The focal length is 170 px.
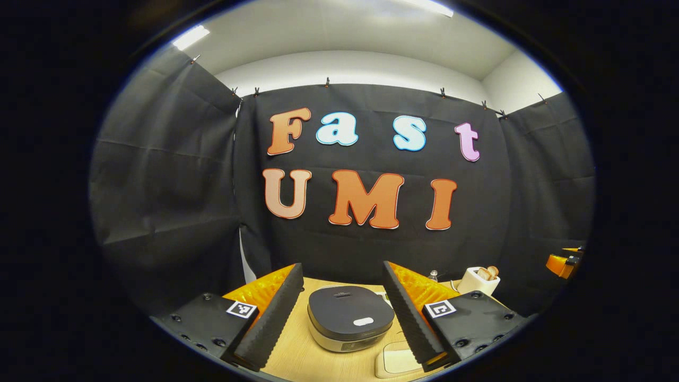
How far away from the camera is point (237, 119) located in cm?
98.3

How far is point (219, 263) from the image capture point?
775 millimetres

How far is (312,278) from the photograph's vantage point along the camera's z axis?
883 mm

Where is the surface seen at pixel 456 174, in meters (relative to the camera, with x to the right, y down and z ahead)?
(0.664, -0.119, 0.788)

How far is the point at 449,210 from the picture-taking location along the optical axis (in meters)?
0.795

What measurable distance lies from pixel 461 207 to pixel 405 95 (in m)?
0.847

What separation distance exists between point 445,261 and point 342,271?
626 millimetres

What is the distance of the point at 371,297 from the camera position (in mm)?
428

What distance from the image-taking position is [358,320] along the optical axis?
309 mm

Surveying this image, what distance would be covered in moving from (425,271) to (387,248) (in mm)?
314

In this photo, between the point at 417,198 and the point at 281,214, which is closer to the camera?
the point at 417,198

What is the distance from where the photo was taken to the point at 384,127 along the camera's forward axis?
0.865 m

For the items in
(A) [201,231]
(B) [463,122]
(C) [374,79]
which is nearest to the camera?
(A) [201,231]

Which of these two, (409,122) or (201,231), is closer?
(201,231)

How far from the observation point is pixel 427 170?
0.821 meters

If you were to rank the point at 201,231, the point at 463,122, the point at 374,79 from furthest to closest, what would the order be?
the point at 374,79 → the point at 463,122 → the point at 201,231

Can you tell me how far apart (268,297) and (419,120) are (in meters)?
1.065

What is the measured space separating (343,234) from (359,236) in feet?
0.288

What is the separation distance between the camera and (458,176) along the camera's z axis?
0.786 metres

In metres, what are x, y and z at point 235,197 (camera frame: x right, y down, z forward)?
(-0.712, 0.029, 1.017)

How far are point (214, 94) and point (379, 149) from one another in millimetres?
1102

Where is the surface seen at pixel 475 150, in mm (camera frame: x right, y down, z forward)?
(838, -299, 760)

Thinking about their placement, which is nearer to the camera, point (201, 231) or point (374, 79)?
point (201, 231)
